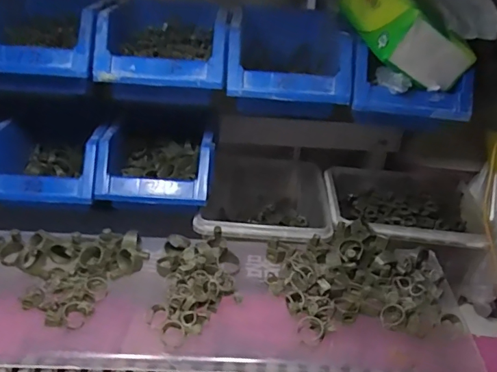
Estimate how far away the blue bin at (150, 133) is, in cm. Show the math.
Opposite edges: (96, 157), (213, 157)
Actual size ≈ 13.7 cm
Size in pixels = 213 − 96 = 117 px
Focal length ≈ 470 px
Depth = focal length × actual size ÷ size in pixels = 470 × 13.7 ÷ 117 = 55.0 cm
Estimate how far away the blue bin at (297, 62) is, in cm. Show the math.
Opposite edges: (227, 62), (352, 62)
Actual size ≈ 14.0 cm
Size in pixels = 352 − 227 = 125 px
Depth = focal length × actual size ÷ size in pixels = 470 × 14.0 ÷ 125 = 52.6 cm
